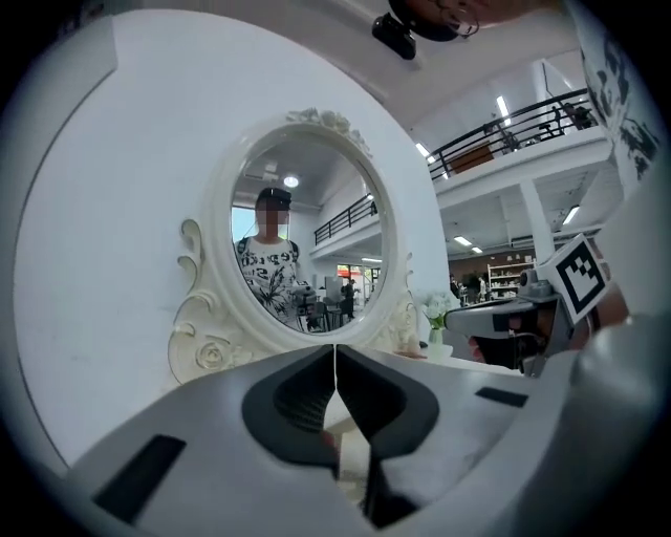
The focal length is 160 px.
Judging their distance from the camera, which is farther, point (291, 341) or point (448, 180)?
point (448, 180)

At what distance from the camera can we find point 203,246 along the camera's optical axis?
0.216 m

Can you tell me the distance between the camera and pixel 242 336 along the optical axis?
23.9 cm

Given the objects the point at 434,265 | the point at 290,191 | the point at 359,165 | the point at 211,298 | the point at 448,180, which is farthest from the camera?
the point at 448,180

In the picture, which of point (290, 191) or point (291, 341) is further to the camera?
point (290, 191)

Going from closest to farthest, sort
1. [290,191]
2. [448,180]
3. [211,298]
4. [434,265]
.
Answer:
1. [211,298]
2. [290,191]
3. [434,265]
4. [448,180]

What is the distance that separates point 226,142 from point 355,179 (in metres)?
0.395

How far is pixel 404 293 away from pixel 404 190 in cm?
46.4

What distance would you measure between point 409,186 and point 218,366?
93.2cm

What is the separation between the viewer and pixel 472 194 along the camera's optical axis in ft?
7.022

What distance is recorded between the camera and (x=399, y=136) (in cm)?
80.1

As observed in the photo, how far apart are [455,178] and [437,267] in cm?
287.7

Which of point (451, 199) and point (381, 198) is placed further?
point (451, 199)

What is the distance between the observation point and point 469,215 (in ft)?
9.328

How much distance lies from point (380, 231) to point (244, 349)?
1.635ft

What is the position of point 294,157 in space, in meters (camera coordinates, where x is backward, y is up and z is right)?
(-0.375, 0.304, -0.114)

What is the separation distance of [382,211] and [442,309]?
40.1cm

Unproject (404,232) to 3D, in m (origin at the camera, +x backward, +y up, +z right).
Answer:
(-0.511, 0.124, 0.234)

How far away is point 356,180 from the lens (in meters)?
0.500

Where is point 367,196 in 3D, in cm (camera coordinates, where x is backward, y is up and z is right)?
(-51.8, 25.1, 11.0)

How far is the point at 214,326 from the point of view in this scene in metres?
0.216

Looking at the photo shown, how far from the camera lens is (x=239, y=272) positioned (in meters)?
0.248

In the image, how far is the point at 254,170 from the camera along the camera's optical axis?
30.2 cm
